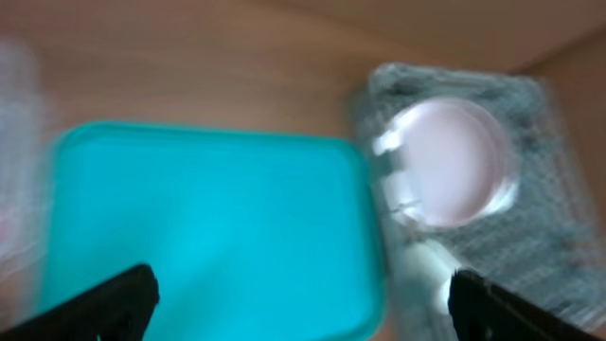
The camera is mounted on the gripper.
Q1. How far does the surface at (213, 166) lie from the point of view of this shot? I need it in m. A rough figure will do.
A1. 0.42 metres.

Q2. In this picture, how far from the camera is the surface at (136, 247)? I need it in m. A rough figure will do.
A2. 0.35 metres.

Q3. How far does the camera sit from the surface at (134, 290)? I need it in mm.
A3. 83 millimetres.

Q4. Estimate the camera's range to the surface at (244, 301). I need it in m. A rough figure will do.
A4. 0.39 metres.

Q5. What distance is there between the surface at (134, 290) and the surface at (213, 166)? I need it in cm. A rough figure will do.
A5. 34 centimetres.

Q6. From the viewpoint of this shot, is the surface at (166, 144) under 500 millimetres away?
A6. Yes.

